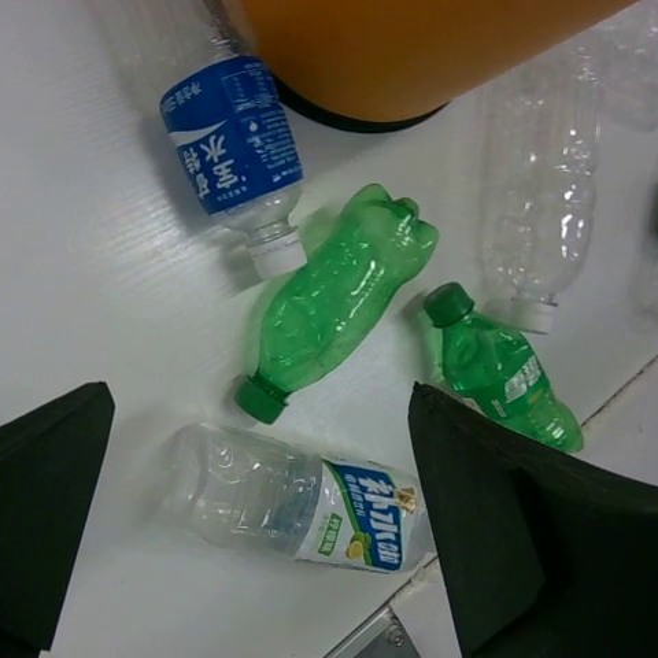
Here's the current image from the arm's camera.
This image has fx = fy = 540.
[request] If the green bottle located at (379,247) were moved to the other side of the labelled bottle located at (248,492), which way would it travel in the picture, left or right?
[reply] left
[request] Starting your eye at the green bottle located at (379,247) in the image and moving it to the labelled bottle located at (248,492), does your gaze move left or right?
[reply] left
